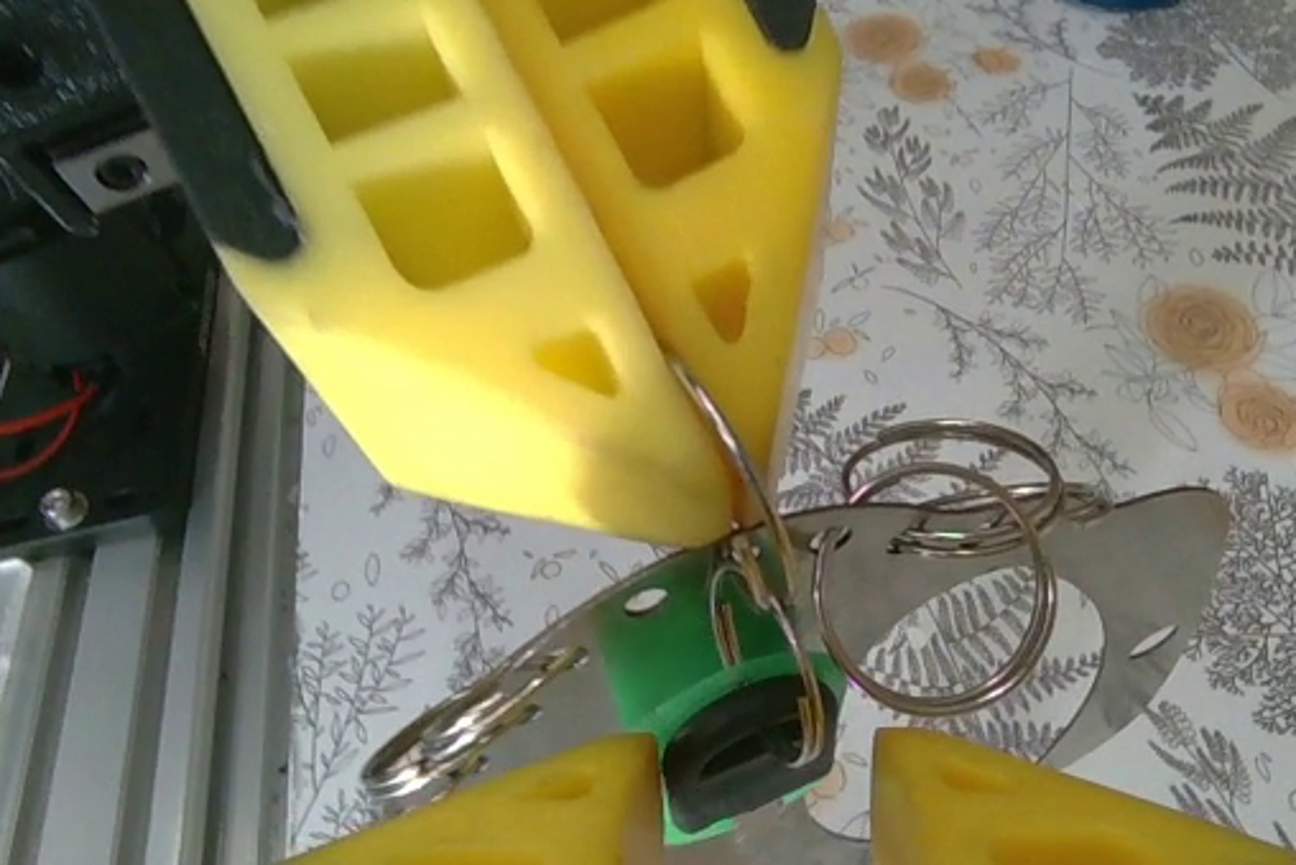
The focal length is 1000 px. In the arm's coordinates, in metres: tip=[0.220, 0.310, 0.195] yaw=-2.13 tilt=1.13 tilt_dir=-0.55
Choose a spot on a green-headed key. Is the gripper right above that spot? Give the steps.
Green-headed key: pixel (710, 715)
Spot straight below the gripper: (768, 784)
Error right in the image ≈ -0.005 m
Error up in the image ≈ 0.006 m
Image right, in the arm's axes = (cos(yaw), sin(yaw)) = (cos(-2.13), sin(-2.13)) = (-0.531, -0.848)
Image up, in the arm's axes = (-sin(yaw), cos(yaw)) = (0.848, -0.531)
Move = error right × image right + error up × image up = -0.005 × (-0.531, -0.848) + 0.006 × (0.848, -0.531) = (0.008, 0.001) m
New position = tip + move = (0.220, 0.310) + (0.008, 0.001) = (0.228, 0.311) m
Length of the move = √(0.008² + 0.001²) = 0.008 m
Lined up (within 0.02 m)? 0.008 < 0.02, so yes
